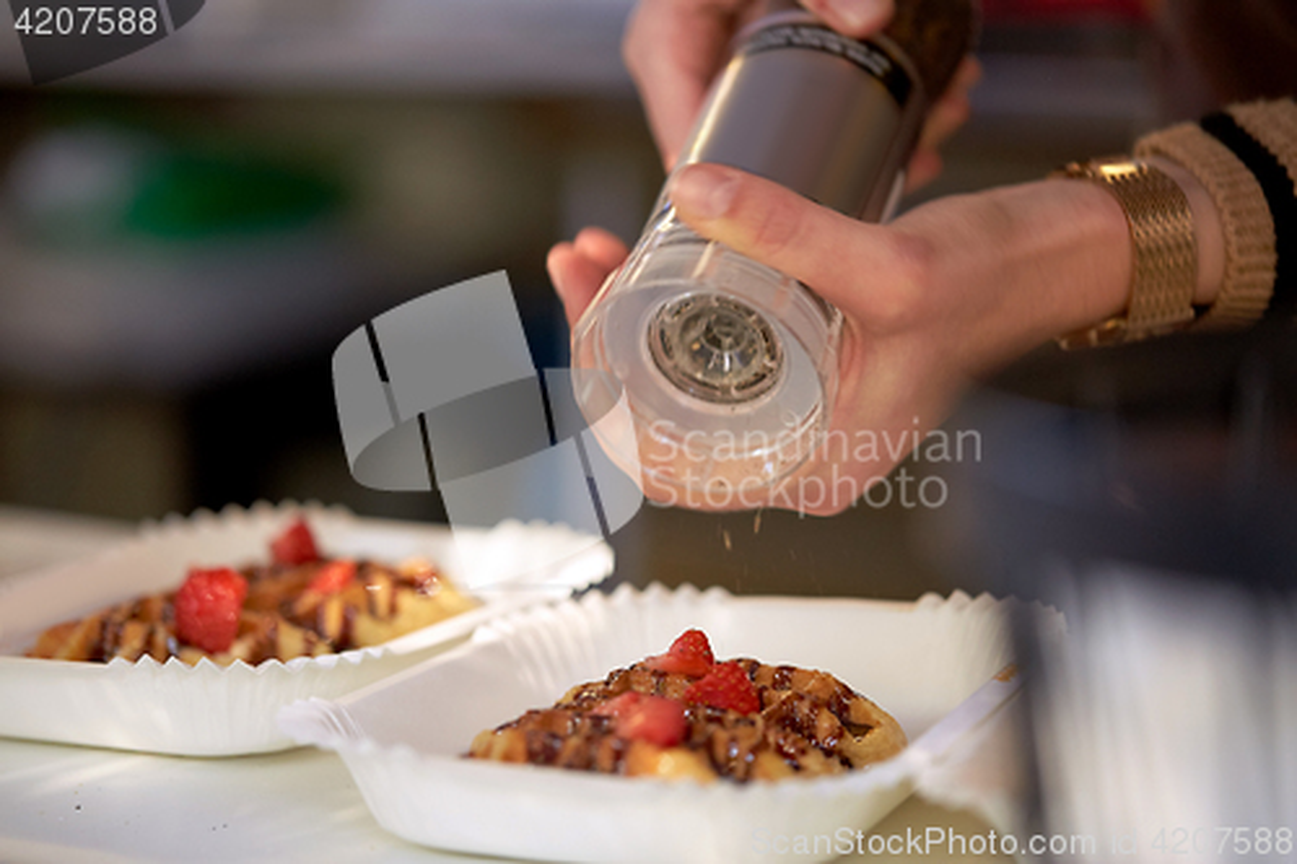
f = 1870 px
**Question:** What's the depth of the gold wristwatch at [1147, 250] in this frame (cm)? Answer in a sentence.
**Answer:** The gold wristwatch at [1147, 250] appears at a camera distance of 60.2 cm.

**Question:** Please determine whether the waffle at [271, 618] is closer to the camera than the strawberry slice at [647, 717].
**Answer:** no

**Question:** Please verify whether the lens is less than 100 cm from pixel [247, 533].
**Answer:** yes

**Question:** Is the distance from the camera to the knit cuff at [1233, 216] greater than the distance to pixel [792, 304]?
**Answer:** yes

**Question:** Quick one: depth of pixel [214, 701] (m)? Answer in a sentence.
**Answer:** Measured from the camera, pixel [214, 701] is 0.520 m away.

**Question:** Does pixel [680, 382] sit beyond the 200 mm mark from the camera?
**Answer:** yes

